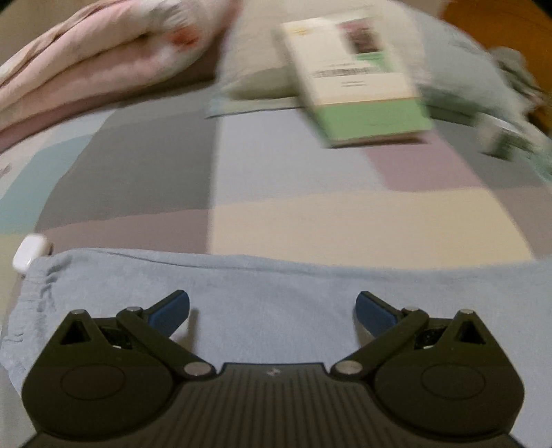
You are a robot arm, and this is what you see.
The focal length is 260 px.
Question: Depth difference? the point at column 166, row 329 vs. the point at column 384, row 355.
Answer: Estimated 0.043 metres.

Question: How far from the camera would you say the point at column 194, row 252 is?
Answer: Somewhere near 0.193 metres.

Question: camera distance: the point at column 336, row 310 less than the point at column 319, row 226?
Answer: yes

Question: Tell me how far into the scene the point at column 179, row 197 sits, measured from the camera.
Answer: Looks like 0.233 metres.

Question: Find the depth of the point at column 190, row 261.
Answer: The depth is 0.186 metres.

